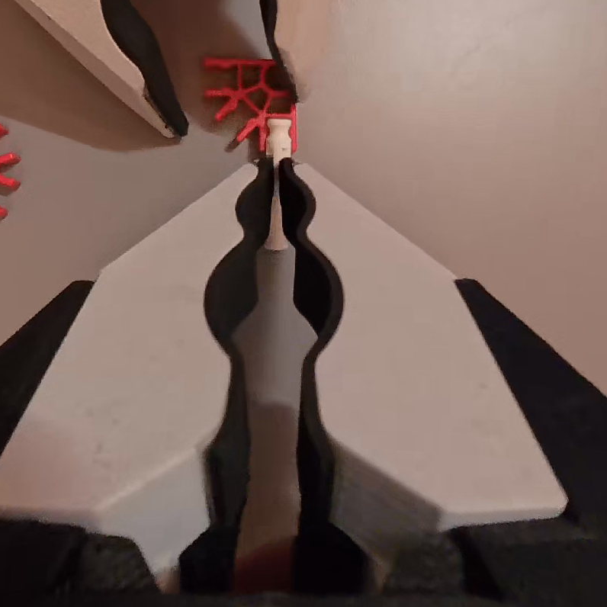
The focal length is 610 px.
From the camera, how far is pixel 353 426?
75 mm

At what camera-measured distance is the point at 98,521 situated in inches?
2.57

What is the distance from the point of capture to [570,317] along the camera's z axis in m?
0.176

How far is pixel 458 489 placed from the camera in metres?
0.070

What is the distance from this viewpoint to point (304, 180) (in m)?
0.119

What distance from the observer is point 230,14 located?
0.151 m

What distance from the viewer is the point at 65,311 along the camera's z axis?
88mm

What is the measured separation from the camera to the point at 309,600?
5.7 centimetres

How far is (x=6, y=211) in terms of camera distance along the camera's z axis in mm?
149
